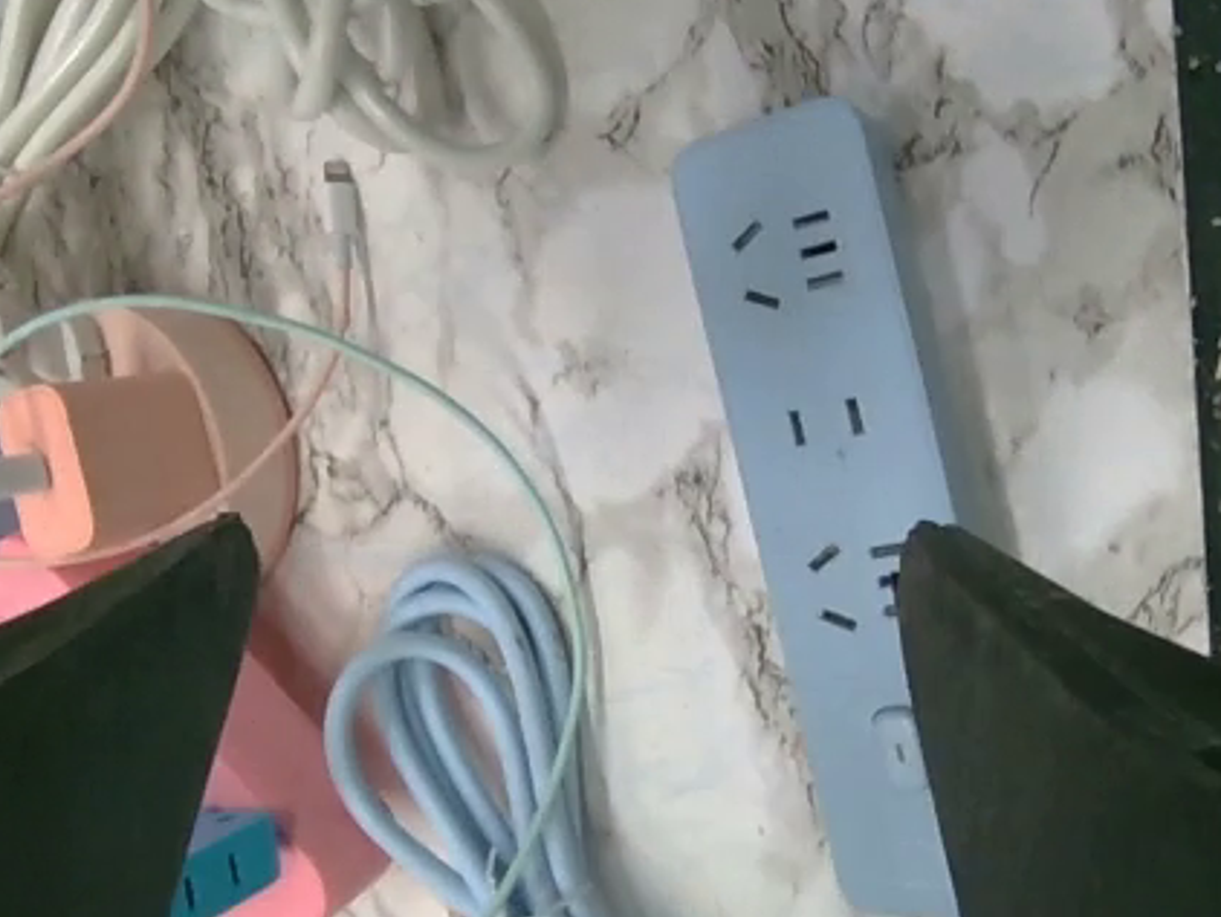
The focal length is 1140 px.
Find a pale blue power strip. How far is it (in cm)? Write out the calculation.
Pixel: (791, 209)
Edge pixels: (757, 537), (951, 491)
Apparent span = √((951 − 757)² + (537 − 491)²) = 199 px
Physical span ≈ 4.2 cm
Distance = focal length × physical span ÷ apparent span = 1140 × 4.2 ÷ 199 = 24.1 cm
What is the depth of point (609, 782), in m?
0.30
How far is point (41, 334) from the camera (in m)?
0.32
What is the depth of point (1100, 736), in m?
0.09
